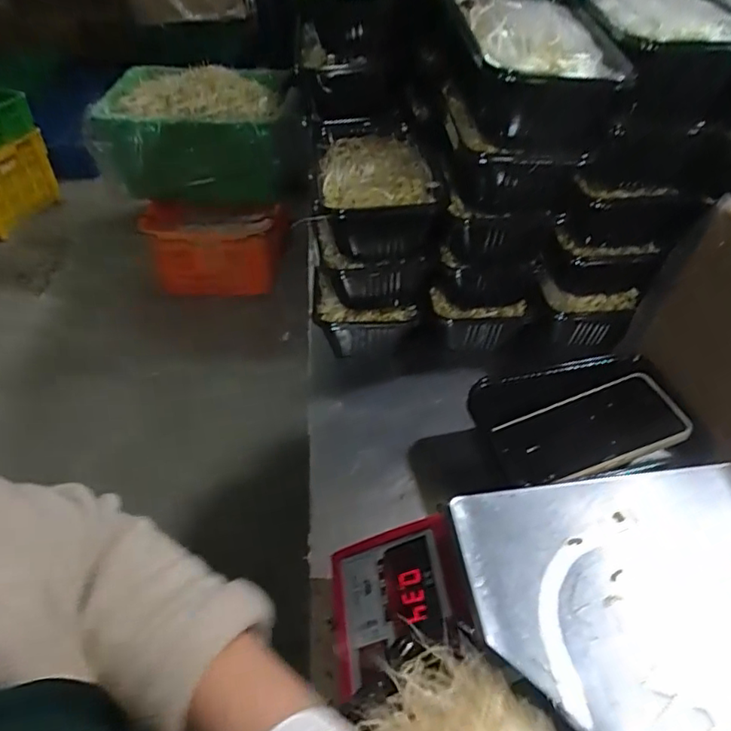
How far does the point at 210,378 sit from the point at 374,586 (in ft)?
4.464

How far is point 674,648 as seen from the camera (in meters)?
0.313

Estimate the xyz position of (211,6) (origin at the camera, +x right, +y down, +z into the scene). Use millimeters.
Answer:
(-610, -1422, 2175)

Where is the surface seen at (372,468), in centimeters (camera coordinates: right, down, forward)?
(0.7, 9.7, 51.8)

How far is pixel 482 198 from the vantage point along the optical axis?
0.480 m

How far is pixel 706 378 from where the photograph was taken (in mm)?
466

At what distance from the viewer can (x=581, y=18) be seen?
45.8 centimetres

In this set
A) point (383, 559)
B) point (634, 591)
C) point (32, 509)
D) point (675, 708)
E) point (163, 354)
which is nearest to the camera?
point (32, 509)

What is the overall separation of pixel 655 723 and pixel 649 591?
71 mm

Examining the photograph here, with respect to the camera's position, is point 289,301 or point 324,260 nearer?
point 324,260

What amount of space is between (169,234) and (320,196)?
1383 millimetres

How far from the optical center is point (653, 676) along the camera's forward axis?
304 mm

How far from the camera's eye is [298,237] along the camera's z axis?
1534mm

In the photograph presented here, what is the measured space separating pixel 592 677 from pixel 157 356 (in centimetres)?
153.1

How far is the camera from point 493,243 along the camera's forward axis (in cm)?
51.5

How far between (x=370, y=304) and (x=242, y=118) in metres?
1.239

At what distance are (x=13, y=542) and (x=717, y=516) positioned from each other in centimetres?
40.8

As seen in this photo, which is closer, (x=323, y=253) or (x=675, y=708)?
(x=675, y=708)

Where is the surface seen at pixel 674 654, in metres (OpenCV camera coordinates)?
(0.175, 0.164, 0.311)

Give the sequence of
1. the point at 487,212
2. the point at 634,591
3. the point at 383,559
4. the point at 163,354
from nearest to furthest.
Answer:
the point at 634,591, the point at 383,559, the point at 487,212, the point at 163,354

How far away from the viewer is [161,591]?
0.272 metres

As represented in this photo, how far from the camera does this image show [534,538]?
358mm

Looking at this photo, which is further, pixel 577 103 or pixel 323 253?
pixel 323 253
